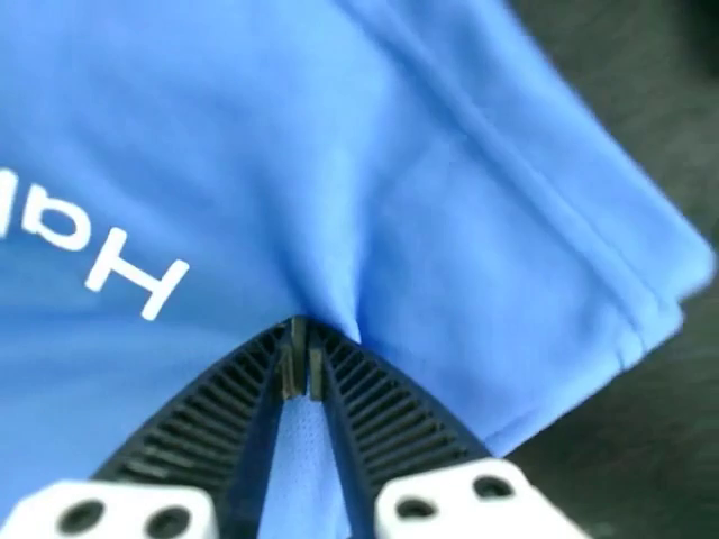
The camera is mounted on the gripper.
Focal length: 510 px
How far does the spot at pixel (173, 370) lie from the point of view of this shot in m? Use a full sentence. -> From the lens, the spot at pixel (173, 370) is about 0.132 m away.
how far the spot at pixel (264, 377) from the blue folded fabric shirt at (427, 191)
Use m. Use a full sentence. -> The distance separating the spot at pixel (264, 377) and the blue folded fabric shirt at (427, 191) is roughly 0.055 m.
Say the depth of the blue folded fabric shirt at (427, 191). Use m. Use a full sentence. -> Seen from the camera, the blue folded fabric shirt at (427, 191) lies at a depth of 0.118 m.
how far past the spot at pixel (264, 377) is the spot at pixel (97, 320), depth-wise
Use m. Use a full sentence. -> The extra depth of the spot at pixel (97, 320) over the spot at pixel (264, 377) is 0.022 m.
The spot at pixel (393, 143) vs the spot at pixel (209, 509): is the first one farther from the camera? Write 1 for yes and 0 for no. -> 1
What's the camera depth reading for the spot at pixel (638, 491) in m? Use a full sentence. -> From where the picture was taken, the spot at pixel (638, 491) is about 0.127 m away.
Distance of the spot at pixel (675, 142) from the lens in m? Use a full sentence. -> The image puts the spot at pixel (675, 142) at a depth of 0.106 m.
